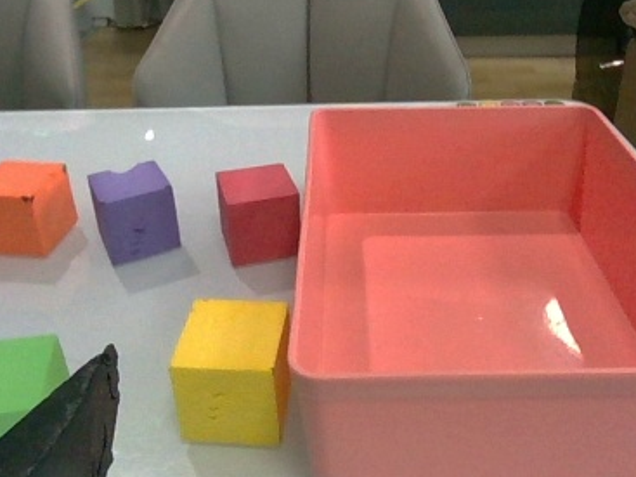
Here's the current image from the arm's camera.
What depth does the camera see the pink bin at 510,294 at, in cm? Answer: About 53.4 cm from the camera.
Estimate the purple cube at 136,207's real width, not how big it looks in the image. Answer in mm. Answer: I'd say 62 mm.
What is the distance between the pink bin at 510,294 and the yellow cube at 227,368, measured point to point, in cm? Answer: I get 25.2 cm.
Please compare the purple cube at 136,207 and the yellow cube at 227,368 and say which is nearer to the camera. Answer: The yellow cube is the nearer one.
